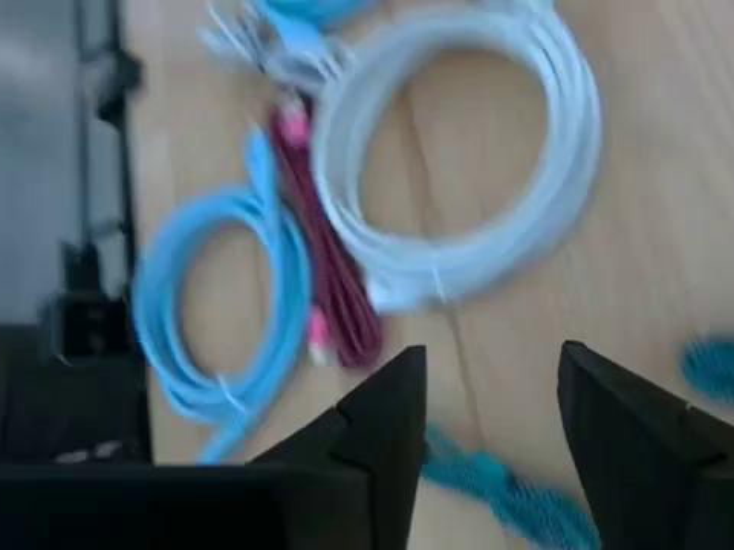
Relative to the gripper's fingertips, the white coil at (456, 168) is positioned zero centimetres left, two centimetres up and fourteen centimetres forward.
